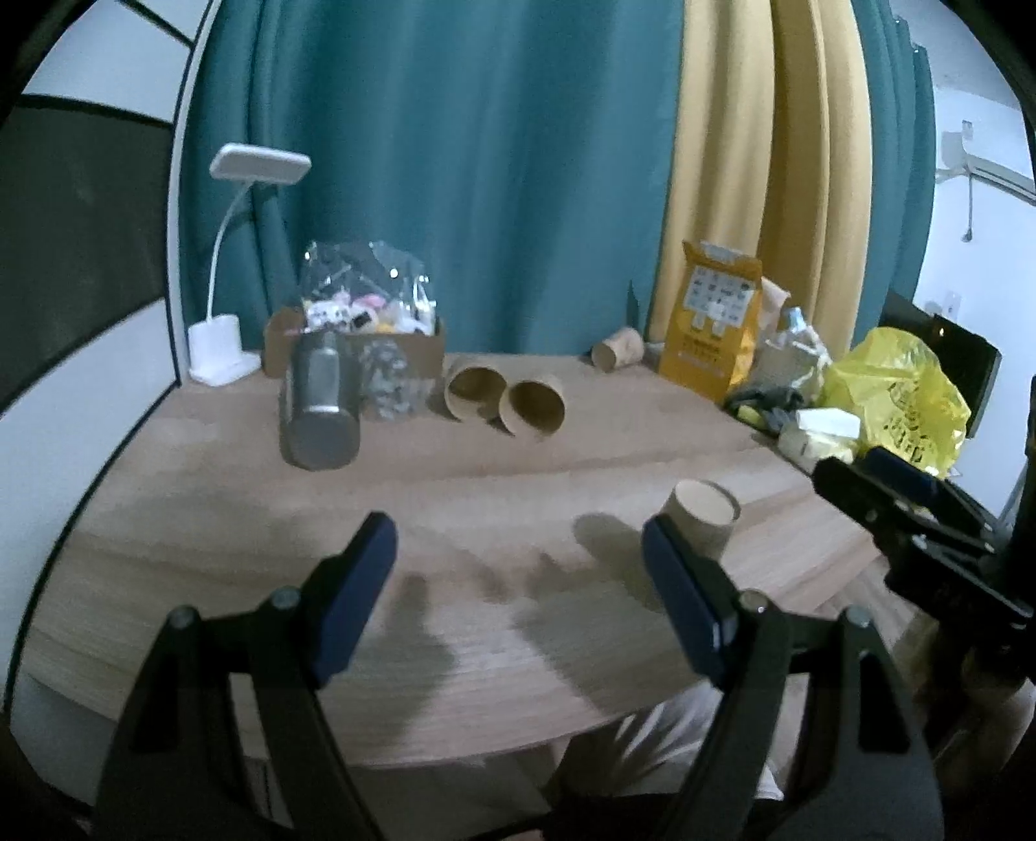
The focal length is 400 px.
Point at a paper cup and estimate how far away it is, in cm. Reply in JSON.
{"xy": [530, 404], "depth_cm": 47.5}
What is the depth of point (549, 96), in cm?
48.2
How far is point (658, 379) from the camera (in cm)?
69.6
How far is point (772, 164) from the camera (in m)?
0.621
